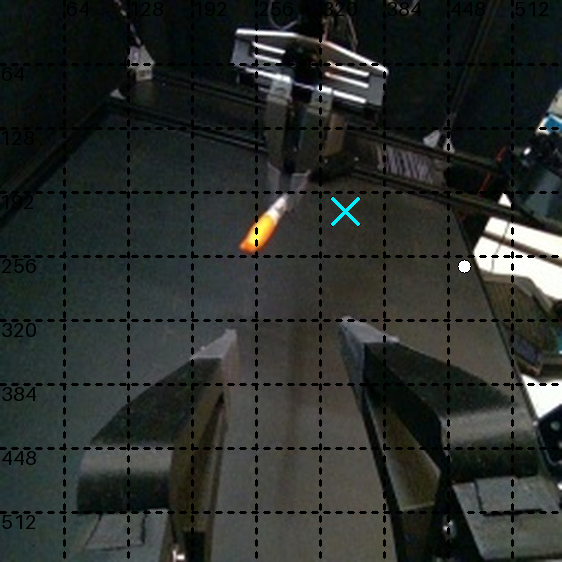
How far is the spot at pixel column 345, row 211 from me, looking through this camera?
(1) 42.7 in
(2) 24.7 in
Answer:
(2) 24.7 in
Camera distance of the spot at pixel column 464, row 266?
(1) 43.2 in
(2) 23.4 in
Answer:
(2) 23.4 in
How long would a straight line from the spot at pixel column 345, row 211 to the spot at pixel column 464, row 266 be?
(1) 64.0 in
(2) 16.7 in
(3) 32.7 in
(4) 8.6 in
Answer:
(4) 8.6 in
